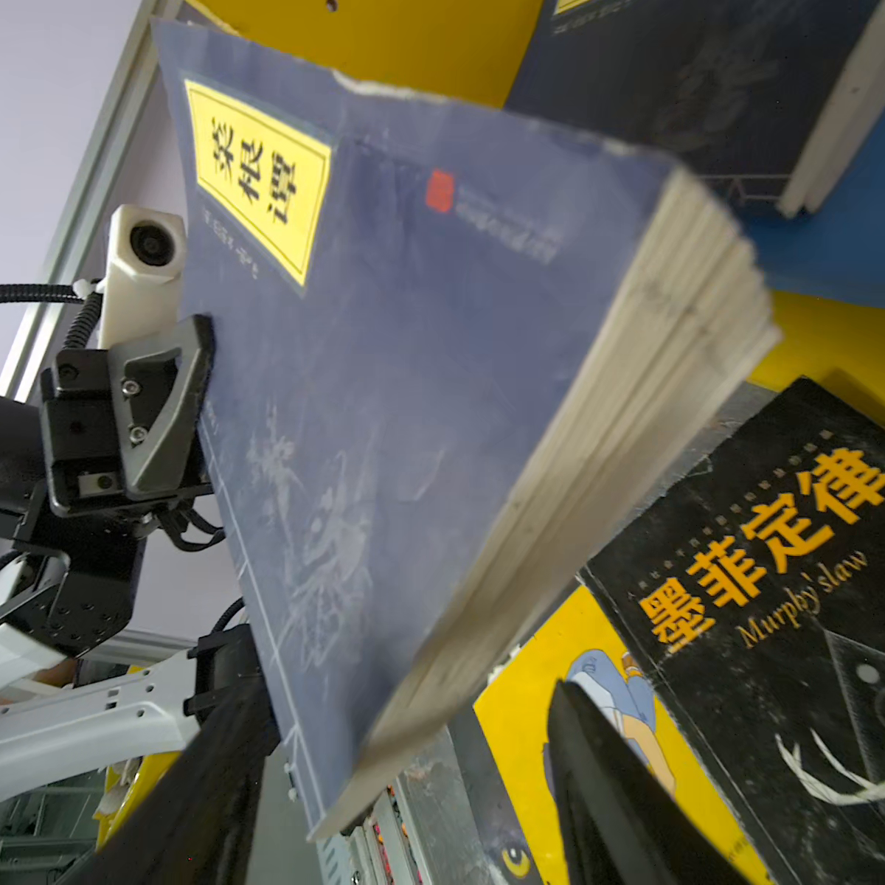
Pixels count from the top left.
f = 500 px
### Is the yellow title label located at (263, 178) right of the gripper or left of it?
Left

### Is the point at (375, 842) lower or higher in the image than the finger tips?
Lower

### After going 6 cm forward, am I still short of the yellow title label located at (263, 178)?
Yes

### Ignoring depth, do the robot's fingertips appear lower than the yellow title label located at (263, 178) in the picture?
Yes

